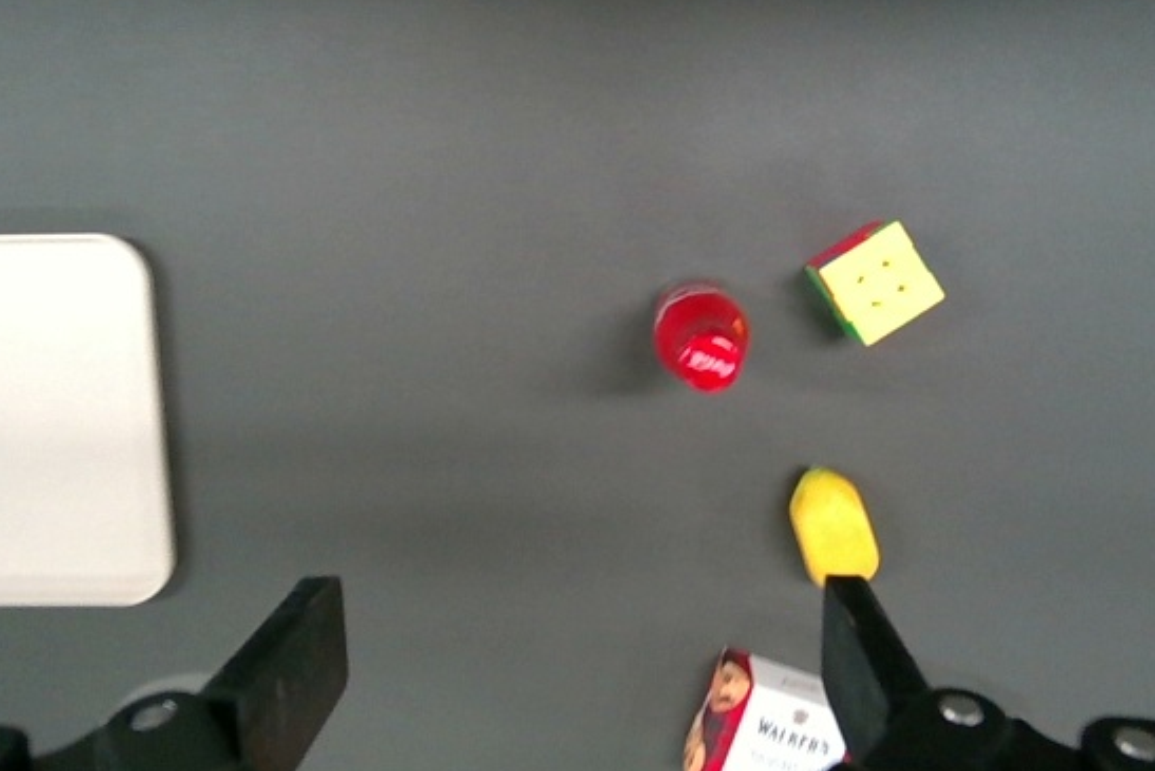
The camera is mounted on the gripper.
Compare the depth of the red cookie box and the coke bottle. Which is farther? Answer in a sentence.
I think the red cookie box.
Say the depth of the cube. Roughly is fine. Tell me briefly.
Around 20 in.
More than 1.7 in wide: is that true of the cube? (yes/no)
Yes
